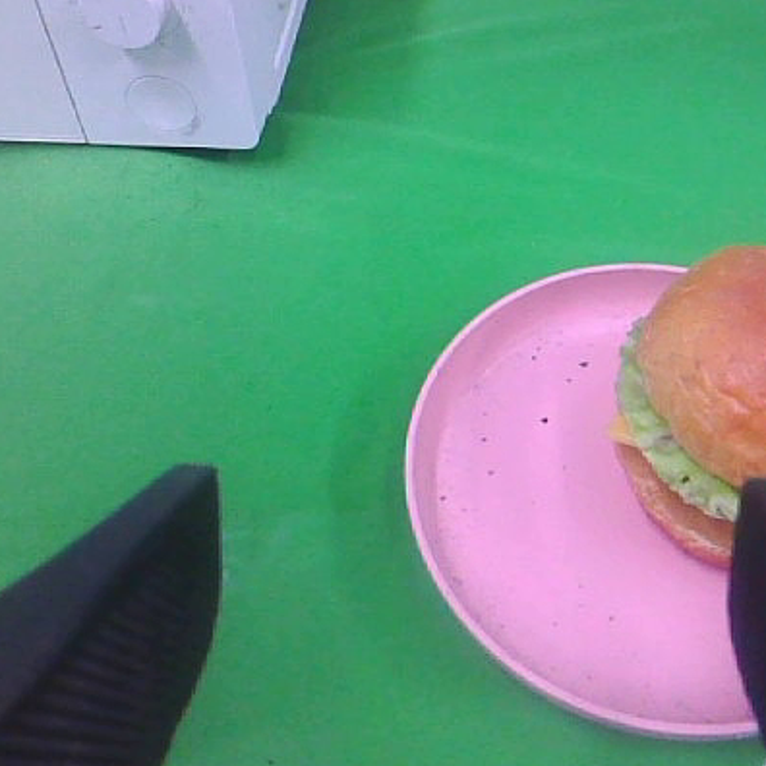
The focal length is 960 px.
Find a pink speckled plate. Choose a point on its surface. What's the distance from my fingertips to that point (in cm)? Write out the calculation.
Where the fingertips would meet: at (489, 537), depth ≈ 12.0 cm
Pink speckled plate: at (515, 507), depth ≈ 40.1 cm
Ahead = object depth − fingertip depth = 40.1 − 12.0 = 28.1 cm
Right of the fingertips ≈ 1.1 cm
Down from the fingertips ≈ 6.1 cm
Straight-line distance = √(ahead² + right² + down²) = √(28.1² + 1.1² + 6.1²) = 28.8 cm
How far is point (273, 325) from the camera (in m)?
0.47
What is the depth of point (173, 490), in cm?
10.5
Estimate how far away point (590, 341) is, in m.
0.46
